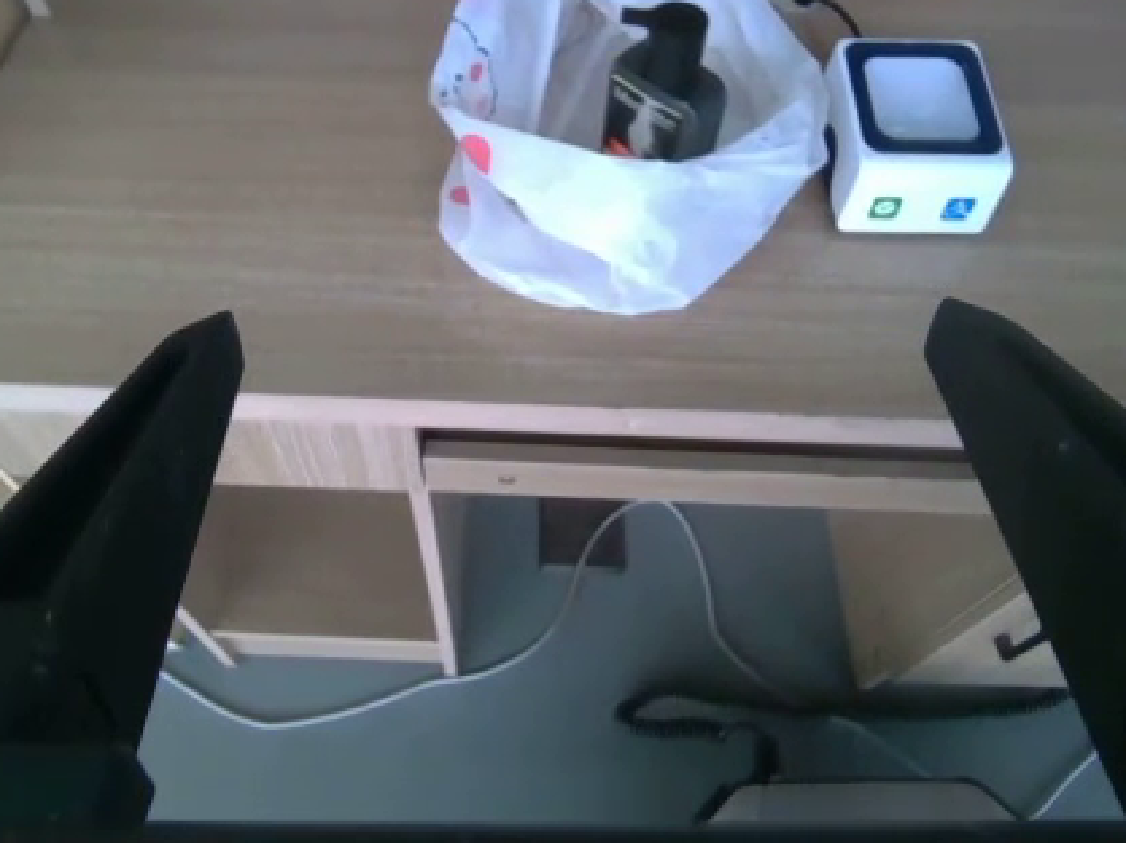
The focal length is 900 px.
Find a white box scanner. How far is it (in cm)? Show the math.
Position in the image: (919, 138)
Endpoints: (919, 41), (919, 232)
Size in the image = 232 - 41 = 191 px
True size ≈ 12.1 cm
Depth = focal length · true size / size in the image = 900 · 12.1 / 191 = 57.0 cm
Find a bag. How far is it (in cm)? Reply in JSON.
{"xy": [596, 232], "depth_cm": 46.5}
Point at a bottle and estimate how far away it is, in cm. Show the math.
Position in the image: (664, 92)
Endpoints: (613, 74), (723, 88)
Size in the image = √((723 - 613)² + (88 - 74)²) = 111 px
True size ≈ 5.9 cm
Depth = focal length · true size / size in the image = 900 · 5.9 / 111 = 47.8 cm
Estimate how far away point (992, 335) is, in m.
0.115
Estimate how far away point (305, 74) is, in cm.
63.3
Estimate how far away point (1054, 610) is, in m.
0.101
